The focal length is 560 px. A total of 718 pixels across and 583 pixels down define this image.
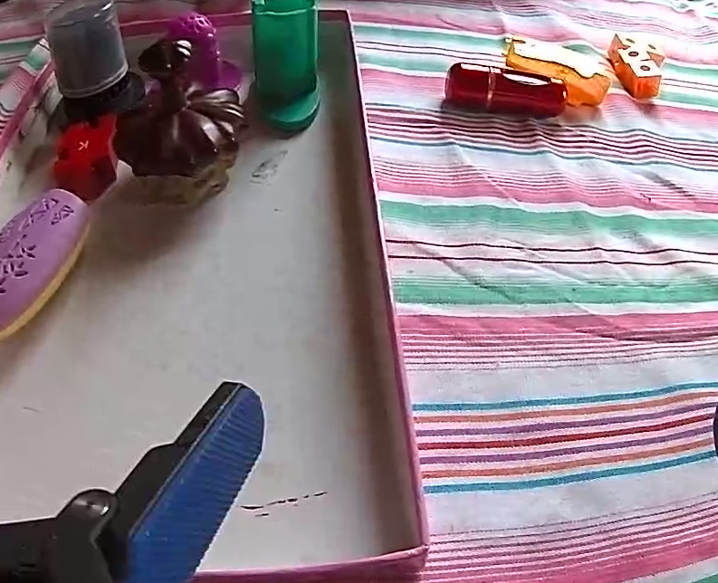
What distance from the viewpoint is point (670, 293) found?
0.228 metres

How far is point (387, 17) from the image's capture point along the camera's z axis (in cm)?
37.5

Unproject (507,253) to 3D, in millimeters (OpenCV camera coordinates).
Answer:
(66, -17, 240)

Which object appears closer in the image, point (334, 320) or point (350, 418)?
point (350, 418)

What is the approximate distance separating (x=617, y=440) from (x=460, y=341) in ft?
0.232

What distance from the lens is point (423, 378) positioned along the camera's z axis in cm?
20.0

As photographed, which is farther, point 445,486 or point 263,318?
point 263,318

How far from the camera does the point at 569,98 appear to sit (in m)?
0.318

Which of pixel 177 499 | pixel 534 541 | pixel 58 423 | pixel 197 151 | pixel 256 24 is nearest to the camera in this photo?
pixel 177 499

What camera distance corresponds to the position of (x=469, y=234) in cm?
24.6

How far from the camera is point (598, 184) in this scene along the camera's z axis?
10.78 inches

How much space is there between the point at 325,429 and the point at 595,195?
0.187m

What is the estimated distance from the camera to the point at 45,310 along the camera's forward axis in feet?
0.697

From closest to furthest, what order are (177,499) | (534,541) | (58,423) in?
1. (177,499)
2. (534,541)
3. (58,423)

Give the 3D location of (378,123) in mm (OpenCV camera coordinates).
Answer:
(9, -91, 294)

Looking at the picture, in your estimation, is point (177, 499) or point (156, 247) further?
point (156, 247)

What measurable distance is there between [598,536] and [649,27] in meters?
0.437

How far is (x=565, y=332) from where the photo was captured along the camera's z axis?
0.214 metres

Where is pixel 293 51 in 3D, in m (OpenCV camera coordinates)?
(-0.038, -0.122, 0.269)

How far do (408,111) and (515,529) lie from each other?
226 millimetres

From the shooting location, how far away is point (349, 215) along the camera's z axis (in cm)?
24.3

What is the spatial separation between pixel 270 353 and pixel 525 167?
0.550 ft

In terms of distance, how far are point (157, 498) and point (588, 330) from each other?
0.184 meters
